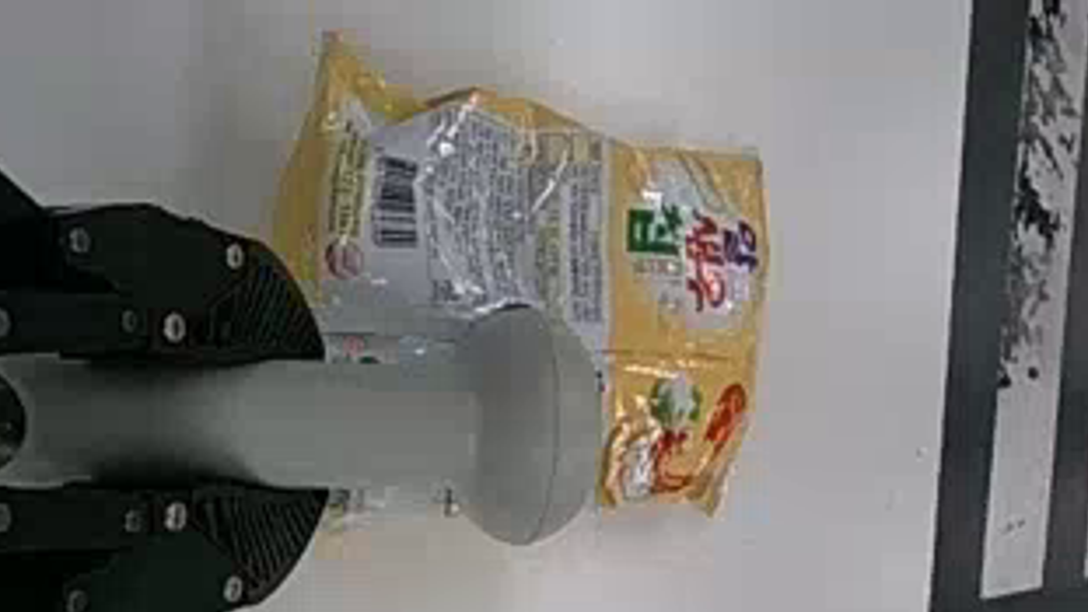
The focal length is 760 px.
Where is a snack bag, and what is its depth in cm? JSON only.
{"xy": [467, 208], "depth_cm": 27.6}
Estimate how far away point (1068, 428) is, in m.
2.486
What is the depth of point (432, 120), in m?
0.271
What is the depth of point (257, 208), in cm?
28.1
